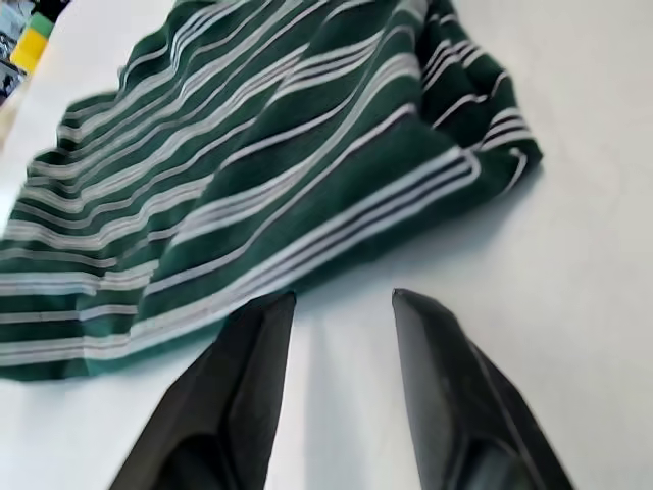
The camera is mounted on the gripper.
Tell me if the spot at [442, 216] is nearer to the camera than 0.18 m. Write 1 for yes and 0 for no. 1
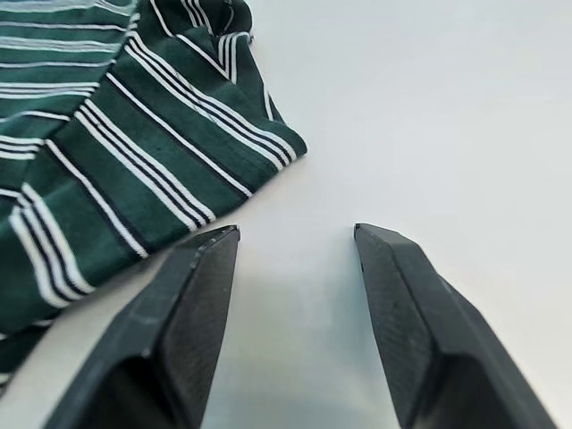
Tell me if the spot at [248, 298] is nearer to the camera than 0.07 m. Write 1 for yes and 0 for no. 0
